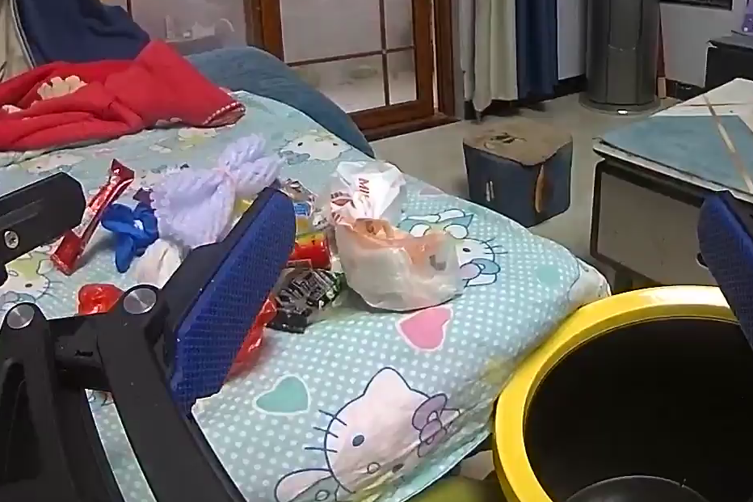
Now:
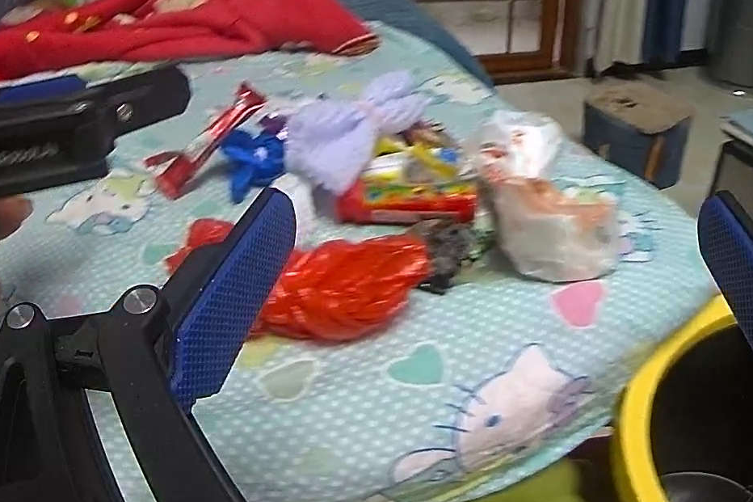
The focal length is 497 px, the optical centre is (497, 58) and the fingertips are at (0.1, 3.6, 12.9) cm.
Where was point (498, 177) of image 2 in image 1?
[340, 222]
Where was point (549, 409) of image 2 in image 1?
[413, 427]
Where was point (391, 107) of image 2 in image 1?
[246, 170]
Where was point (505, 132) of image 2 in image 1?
[349, 181]
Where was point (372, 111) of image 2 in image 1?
[228, 175]
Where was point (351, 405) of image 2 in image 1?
[229, 435]
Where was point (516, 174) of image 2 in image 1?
[356, 217]
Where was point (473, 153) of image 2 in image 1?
[324, 204]
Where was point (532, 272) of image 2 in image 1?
[378, 304]
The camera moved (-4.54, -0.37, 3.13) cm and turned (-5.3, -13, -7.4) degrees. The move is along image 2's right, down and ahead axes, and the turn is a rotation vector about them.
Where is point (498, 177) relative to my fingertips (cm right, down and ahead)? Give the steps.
Match in image 1: (340, 222)
Lens distortion: too large to triangulate
Depth: about 32.6 cm
Right of the camera = (x - centre x) * depth / focal length = (498 - 497) * 32.6 / 497 = 0.1 cm
Down from the camera = (y - centre y) * depth / focal length = (177 - 58) * 32.6 / 497 = 7.8 cm
Offset = (right, down, depth) - fingertips = (0.1, 7.8, 32.6) - (0.1, 3.6, 12.9) = (0.0, 4.2, 19.7) cm
Would closing now pinch that exact spot? no
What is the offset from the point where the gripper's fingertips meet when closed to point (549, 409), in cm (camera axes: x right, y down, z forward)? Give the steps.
Match in image 1: (413, 427)
Lens distortion: too large to triangulate
Depth: about 20.7 cm
Right of the camera: about 2.7 cm
Down from the camera: about 17.9 cm
Offset = (right, down, depth) - fingertips = (2.7, 17.9, 20.7) - (0.1, 3.6, 12.9) = (2.6, 14.3, 7.8) cm
Would closing now pinch that exact spot? no
